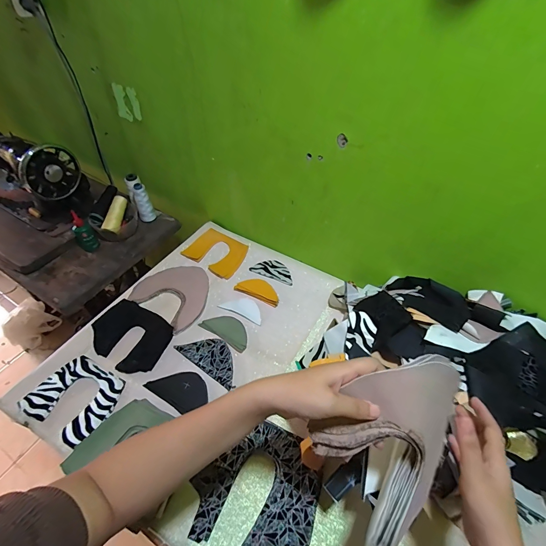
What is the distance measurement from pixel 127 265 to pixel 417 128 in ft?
2.43

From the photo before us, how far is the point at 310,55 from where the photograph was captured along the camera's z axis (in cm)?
50.2

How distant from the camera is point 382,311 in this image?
0.52 metres

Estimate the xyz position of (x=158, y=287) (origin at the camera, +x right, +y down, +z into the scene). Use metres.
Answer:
(-0.269, 0.035, 0.744)

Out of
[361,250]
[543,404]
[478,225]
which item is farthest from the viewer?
[361,250]

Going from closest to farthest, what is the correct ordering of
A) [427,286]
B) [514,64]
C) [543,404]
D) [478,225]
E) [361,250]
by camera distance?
[514,64]
[543,404]
[478,225]
[427,286]
[361,250]

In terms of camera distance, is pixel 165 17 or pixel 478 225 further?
pixel 165 17

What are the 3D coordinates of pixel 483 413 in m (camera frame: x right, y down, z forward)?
(0.238, 0.159, 0.356)

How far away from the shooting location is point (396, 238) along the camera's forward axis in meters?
0.63

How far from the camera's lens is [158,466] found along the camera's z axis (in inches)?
11.82

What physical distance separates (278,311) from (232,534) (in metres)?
0.40

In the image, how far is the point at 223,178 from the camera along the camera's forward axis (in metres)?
0.78

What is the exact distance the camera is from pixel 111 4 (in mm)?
637

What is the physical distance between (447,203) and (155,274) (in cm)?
63.3

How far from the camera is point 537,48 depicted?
0.36 metres

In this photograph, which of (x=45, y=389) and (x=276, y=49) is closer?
(x=276, y=49)

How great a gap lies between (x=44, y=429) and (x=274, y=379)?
497 mm

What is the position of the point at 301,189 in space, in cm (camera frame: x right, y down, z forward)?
(6.1, -17.9, 67.5)

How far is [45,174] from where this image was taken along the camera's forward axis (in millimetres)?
766

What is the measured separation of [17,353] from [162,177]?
111.1cm

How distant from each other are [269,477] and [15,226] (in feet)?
3.00

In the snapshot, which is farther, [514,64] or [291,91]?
[291,91]

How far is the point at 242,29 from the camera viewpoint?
53.1 cm
